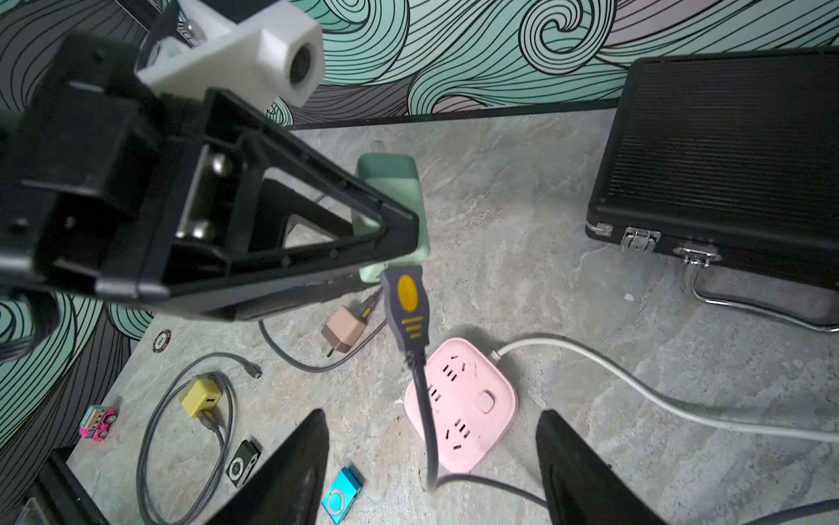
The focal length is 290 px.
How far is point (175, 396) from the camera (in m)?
0.477
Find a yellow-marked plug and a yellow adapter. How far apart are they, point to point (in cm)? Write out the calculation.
Yellow-marked plug: at (406, 309), depth ≈ 13.0 cm
Yellow adapter: at (202, 398), depth ≈ 42.1 cm
Difference across the image ≈ 35.4 cm
Depth difference = 42.1 - 13.0 = 29.1 cm
Distance = √(difference across the image² + depth difference²) = √(35.4² + 29.1²) = 45.8 cm
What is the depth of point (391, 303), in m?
0.127
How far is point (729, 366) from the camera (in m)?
0.260
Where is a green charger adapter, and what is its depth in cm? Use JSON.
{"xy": [406, 187], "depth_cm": 12.8}
